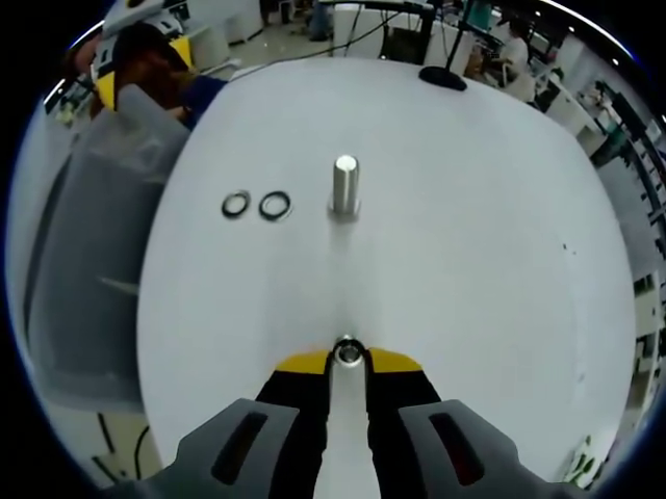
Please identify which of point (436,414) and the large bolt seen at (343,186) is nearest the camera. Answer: point (436,414)
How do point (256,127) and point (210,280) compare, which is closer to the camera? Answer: point (210,280)
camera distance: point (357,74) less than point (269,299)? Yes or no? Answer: No
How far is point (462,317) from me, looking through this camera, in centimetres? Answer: 17.8
